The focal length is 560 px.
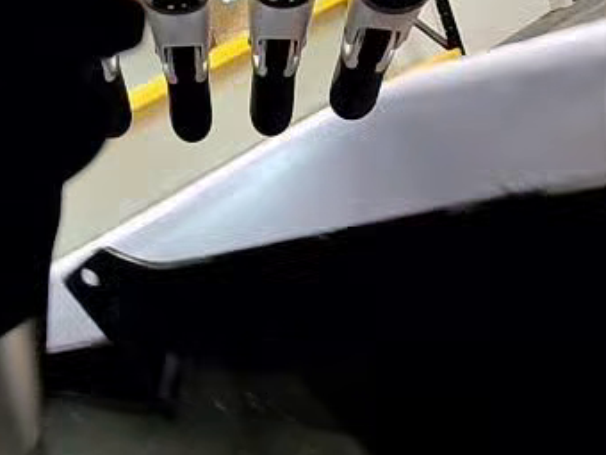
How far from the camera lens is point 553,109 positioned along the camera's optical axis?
0.23 m

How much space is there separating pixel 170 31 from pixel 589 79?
0.524ft

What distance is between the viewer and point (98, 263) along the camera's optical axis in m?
0.19

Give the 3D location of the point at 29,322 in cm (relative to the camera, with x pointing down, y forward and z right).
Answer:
(1.2, 6.8, -3.5)

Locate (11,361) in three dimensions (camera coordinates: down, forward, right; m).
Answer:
(0.017, 0.068, -0.037)

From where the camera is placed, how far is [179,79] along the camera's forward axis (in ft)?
0.51

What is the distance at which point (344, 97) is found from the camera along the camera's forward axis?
0.17 metres

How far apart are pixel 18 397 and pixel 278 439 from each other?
92 mm

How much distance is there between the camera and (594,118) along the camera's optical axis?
0.737 ft

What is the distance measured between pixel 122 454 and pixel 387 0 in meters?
0.15

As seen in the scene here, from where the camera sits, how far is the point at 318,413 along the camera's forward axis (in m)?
0.15

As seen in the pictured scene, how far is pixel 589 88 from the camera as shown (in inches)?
8.75

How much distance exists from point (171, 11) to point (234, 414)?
0.11 m

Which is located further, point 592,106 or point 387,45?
point 592,106

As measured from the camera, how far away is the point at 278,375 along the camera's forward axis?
15.8 centimetres

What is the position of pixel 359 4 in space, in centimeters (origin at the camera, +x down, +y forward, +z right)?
(-5.1, 13.2, 1.3)

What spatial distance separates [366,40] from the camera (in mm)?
144

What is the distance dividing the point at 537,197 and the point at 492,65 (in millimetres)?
130

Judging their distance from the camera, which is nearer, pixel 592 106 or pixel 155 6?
pixel 155 6

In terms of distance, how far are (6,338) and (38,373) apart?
0.033 feet
